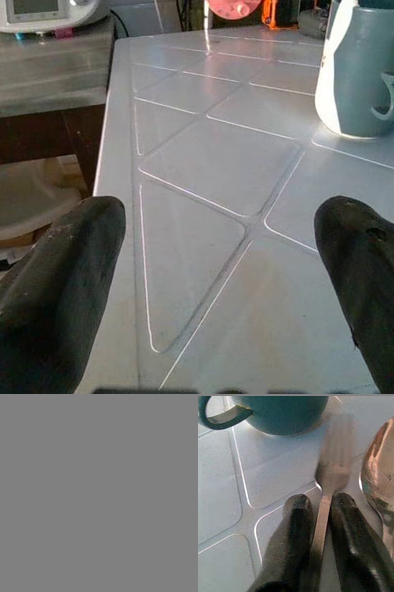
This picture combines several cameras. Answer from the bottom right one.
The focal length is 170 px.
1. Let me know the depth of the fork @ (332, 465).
The depth is 0.113 metres.
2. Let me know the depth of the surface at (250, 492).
The depth is 0.115 metres.
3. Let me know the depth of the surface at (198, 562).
The depth is 0.100 metres.
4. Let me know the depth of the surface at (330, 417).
The depth is 0.138 metres.
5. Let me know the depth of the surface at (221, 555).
The depth is 0.099 metres.
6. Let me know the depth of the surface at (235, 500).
The depth is 0.110 metres.
